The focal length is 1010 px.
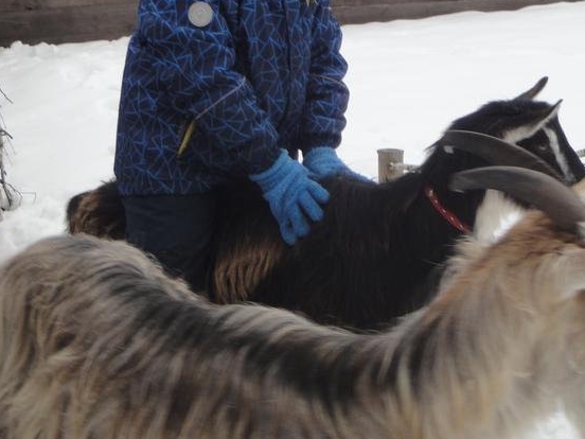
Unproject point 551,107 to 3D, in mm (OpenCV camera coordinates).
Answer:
(784, -338, 3017)

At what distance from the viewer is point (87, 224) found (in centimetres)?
340

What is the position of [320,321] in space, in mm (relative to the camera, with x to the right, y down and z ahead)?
(88, 317, 3159)

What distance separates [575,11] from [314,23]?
690 centimetres

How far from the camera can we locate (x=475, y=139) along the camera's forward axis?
2426 mm

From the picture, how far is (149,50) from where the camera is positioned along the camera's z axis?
9.48ft

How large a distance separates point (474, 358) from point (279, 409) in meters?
0.40

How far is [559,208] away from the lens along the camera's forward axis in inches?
79.1

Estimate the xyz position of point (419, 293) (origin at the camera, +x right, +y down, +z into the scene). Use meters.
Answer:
(0.39, 0.23, 3.10)

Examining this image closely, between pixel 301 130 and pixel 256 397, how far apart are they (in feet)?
4.86

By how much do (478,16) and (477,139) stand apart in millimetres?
7538

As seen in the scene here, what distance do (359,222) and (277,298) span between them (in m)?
0.35

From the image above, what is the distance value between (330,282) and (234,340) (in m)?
1.01

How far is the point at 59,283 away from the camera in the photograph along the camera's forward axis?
240 centimetres

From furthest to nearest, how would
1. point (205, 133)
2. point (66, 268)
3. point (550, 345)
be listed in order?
point (205, 133) → point (66, 268) → point (550, 345)

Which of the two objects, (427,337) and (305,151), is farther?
(305,151)

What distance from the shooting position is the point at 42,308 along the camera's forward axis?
2.38 metres

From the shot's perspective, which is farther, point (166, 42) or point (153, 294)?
point (166, 42)

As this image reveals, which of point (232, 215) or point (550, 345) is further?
point (232, 215)

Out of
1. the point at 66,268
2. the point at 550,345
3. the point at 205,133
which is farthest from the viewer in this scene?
the point at 205,133

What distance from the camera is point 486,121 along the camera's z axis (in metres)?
3.09

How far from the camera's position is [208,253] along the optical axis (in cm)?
320

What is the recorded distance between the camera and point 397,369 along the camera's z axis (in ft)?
6.57
